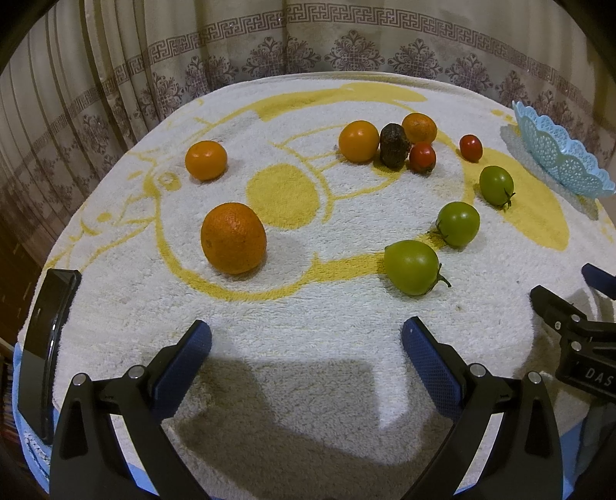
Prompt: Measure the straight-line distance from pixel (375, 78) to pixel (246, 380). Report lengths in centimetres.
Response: They're about 53 centimetres apart.

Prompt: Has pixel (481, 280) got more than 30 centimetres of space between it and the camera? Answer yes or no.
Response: no

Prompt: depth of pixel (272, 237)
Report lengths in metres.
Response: 0.15 metres.

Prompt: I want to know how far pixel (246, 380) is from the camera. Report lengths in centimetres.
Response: 10 centimetres.

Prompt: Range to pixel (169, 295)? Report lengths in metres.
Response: Pixel (169, 295) sits about 0.12 metres away.

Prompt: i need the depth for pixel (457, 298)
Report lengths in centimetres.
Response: About 11 centimetres.

